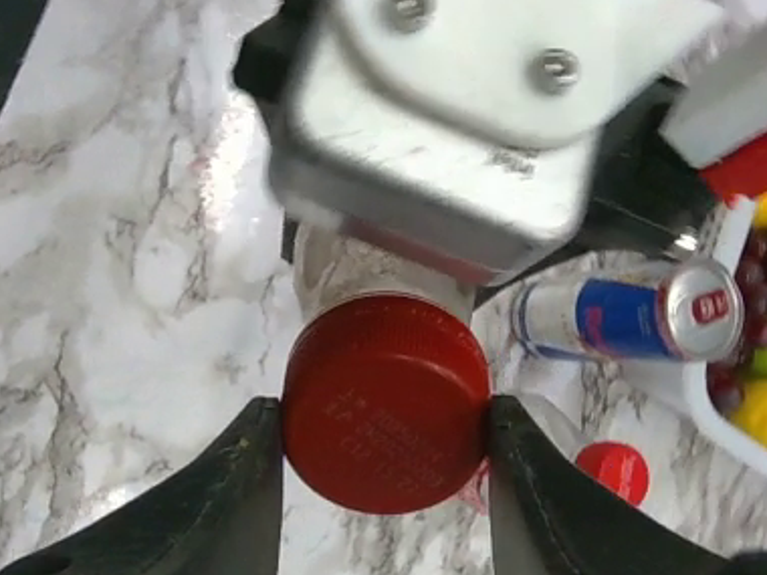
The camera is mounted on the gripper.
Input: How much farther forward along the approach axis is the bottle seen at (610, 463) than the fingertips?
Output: 3.1 in
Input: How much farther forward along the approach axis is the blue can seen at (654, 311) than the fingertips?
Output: 6.4 in
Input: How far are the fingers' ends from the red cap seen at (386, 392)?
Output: 0.4 in
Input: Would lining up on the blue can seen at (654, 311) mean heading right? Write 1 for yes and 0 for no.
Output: 1
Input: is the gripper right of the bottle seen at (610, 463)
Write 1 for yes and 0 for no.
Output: 0
